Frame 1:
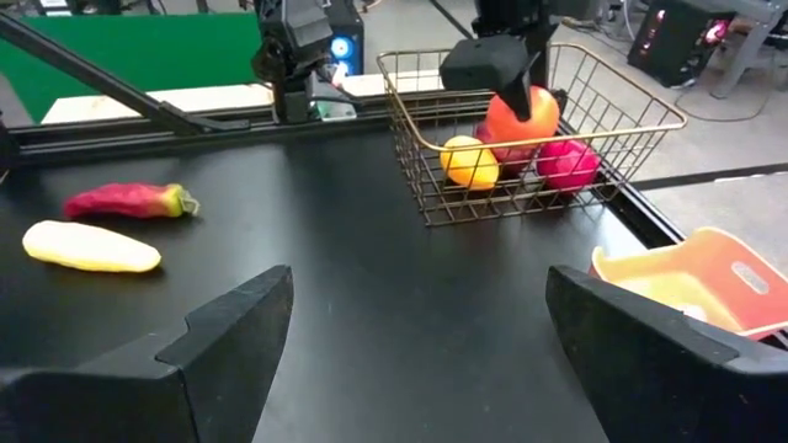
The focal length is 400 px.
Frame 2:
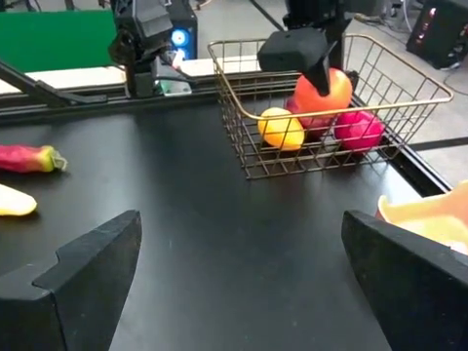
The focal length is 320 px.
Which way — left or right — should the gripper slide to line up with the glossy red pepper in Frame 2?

left

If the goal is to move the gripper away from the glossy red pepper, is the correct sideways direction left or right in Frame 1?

right

